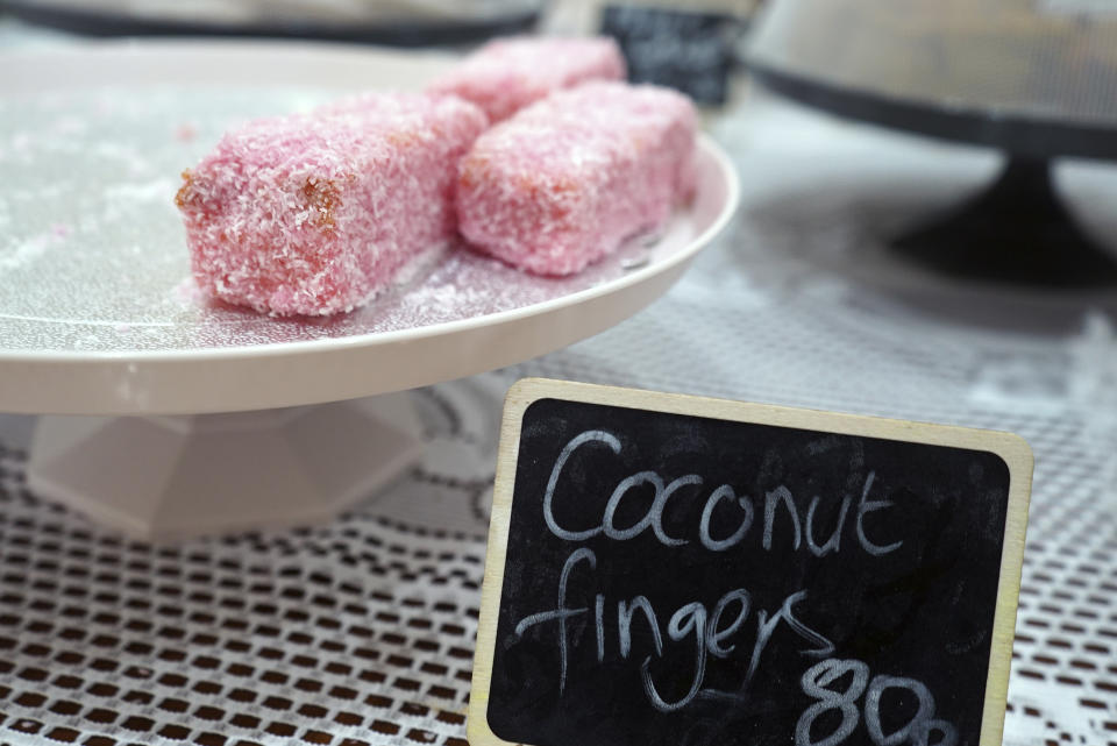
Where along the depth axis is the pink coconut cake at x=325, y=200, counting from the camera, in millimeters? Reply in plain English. The z-distance from the camera to the pink coconut cake at x=325, y=200 is 350 mm.
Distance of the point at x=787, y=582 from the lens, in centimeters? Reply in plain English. Seen from the camera, the point at x=787, y=582 lies at a depth of 32.0 cm.
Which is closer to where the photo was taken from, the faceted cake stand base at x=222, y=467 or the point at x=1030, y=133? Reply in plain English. From the camera's viewpoint, the closer of the faceted cake stand base at x=222, y=467 and the point at x=1030, y=133 is the faceted cake stand base at x=222, y=467.
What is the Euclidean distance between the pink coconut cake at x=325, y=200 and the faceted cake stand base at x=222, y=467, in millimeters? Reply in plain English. The pink coconut cake at x=325, y=200 and the faceted cake stand base at x=222, y=467 sit about 108 mm from each other.
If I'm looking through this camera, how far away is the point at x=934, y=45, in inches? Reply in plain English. Seen from the camera, the point at x=934, y=45 lies at a depth of 22.0 in.
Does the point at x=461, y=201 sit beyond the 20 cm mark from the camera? Yes
